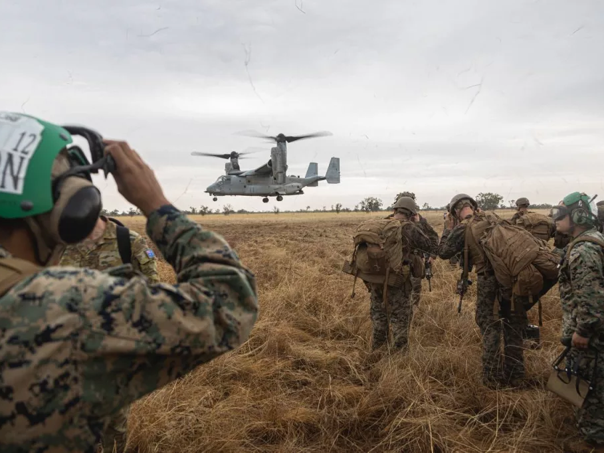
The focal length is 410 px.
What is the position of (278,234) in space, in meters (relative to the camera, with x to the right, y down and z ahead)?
(-1.14, 0.41, 20.26)

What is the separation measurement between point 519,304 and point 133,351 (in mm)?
4258

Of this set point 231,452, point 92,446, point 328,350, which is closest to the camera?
point 92,446

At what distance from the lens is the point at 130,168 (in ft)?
3.83

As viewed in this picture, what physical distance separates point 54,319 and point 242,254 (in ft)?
38.5

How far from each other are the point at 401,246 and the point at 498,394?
6.24 feet

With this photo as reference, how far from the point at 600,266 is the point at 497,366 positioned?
1705 mm

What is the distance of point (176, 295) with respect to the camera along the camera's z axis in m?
1.03

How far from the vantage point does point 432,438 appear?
124 inches

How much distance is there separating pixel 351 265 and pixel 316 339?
1.10 m

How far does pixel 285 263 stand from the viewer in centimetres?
1047

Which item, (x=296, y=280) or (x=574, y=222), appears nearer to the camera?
(x=574, y=222)

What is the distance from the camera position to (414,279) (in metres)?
6.67

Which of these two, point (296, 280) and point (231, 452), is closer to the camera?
point (231, 452)

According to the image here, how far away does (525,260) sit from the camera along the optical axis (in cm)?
415

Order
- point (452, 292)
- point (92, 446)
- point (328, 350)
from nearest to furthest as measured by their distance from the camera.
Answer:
point (92, 446), point (328, 350), point (452, 292)

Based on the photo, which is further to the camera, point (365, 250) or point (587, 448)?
point (365, 250)

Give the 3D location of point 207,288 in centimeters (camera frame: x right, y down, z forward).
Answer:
(-25, 16, 109)

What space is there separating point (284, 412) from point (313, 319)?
8.57 feet

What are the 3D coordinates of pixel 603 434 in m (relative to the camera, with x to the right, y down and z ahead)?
(2.29, 1.58, 3.15)

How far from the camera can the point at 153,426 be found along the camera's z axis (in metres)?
3.21

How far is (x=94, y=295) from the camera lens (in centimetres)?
97

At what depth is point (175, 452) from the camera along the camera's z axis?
9.96 feet
